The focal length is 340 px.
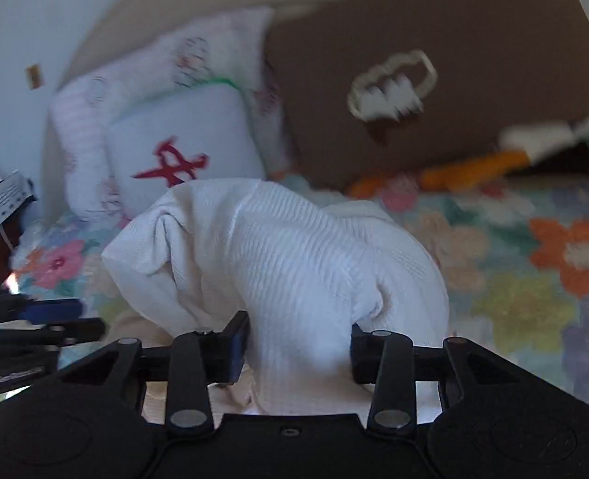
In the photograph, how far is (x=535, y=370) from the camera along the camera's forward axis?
26.4 centimetres

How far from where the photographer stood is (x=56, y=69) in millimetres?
802

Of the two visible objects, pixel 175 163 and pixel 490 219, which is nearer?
pixel 490 219

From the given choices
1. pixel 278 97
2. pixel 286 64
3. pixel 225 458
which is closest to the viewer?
pixel 225 458

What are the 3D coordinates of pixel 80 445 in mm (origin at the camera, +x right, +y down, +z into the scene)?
(-36, 35, 42)

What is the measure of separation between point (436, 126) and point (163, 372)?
0.530 meters

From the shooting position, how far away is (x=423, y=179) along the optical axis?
1.763ft

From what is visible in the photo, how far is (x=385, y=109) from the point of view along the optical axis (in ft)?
1.656

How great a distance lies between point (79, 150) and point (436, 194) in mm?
810

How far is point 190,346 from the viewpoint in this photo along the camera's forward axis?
8.7cm

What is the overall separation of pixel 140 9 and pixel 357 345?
85.1 centimetres

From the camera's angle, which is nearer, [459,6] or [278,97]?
[459,6]

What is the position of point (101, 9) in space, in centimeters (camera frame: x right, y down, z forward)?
(-52.8, -63.3, 68.0)

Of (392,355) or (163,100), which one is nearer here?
(392,355)

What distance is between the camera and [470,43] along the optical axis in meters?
0.427

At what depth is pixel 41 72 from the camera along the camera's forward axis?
81.3 centimetres

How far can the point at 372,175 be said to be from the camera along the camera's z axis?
57.5 cm

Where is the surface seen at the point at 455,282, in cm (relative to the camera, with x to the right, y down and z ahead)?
(19.8, 5.2, 39.2)

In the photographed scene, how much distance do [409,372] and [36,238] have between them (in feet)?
3.511

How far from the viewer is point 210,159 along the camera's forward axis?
61.8 centimetres

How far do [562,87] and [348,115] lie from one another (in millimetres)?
387

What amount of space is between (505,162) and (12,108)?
1489 millimetres

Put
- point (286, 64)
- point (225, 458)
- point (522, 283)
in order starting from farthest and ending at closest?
point (286, 64) > point (522, 283) > point (225, 458)
